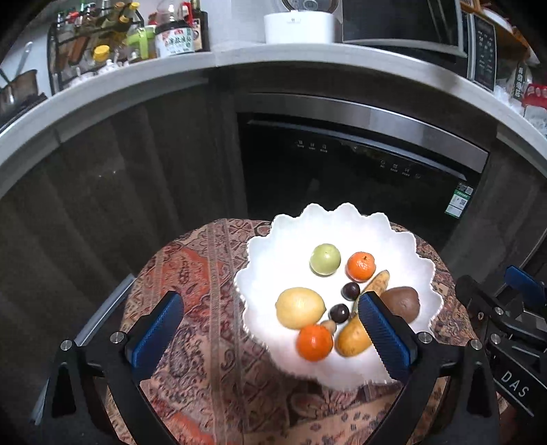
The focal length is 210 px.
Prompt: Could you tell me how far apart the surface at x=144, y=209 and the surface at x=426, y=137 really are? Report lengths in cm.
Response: 58.8 cm

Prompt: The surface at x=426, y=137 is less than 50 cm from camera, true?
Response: yes

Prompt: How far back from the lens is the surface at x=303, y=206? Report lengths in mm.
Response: 583 mm

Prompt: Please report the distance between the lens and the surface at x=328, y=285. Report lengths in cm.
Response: 30.8 cm

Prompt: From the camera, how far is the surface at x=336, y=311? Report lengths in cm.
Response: 25.5 cm

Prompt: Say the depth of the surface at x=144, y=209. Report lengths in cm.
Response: 38.8 cm

